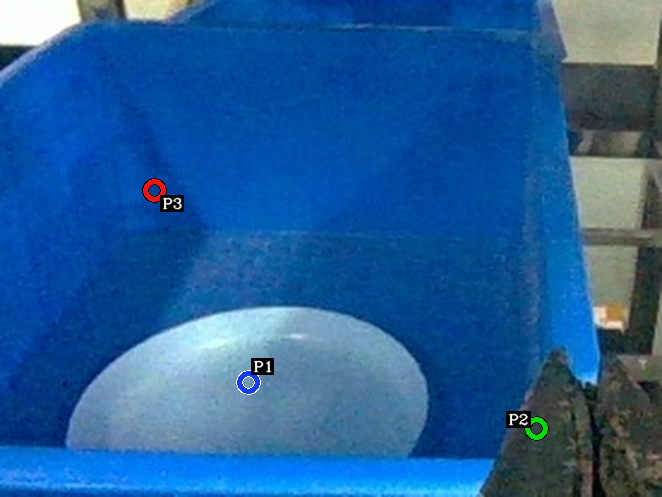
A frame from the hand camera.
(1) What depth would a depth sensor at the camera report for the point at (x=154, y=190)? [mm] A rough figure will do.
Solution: 729
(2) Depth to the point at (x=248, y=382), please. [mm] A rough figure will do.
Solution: 590
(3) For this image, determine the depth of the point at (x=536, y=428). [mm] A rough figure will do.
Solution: 84
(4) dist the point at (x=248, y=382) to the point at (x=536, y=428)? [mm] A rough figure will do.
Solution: 513
